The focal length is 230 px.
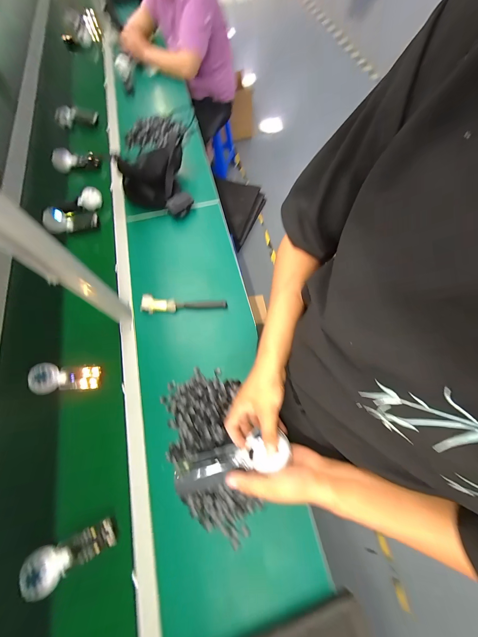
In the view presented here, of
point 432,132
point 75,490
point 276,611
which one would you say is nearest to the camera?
point 432,132

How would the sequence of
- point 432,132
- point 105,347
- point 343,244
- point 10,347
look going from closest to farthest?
1. point 432,132
2. point 343,244
3. point 10,347
4. point 105,347

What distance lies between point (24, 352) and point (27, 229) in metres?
0.616

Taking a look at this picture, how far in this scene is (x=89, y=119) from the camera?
98.6cm

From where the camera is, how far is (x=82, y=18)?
1.319 meters

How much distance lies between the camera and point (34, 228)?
1.249 feet

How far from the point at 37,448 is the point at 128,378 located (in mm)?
400

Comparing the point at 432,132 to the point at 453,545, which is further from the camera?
the point at 453,545

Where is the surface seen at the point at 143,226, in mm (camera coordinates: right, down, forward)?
(-344, -332, 834)

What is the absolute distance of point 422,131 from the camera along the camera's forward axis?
16.2 cm

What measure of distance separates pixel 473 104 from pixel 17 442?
44.17 inches

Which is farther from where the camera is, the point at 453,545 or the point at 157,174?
the point at 157,174

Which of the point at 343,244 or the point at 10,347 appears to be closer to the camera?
the point at 343,244

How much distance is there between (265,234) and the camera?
1.664 meters

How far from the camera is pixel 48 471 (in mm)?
693

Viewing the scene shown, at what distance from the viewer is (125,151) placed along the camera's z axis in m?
0.945

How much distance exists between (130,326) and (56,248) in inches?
11.43

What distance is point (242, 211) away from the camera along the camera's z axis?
1.600m

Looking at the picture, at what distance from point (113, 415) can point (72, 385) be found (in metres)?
0.308

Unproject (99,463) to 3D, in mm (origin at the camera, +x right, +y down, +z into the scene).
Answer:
(-450, 468, 748)

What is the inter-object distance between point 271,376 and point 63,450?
80.2cm

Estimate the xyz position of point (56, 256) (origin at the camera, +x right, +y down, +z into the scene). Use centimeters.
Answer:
(-33.5, -11.4, 42.5)

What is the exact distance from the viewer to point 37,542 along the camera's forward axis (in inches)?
22.62
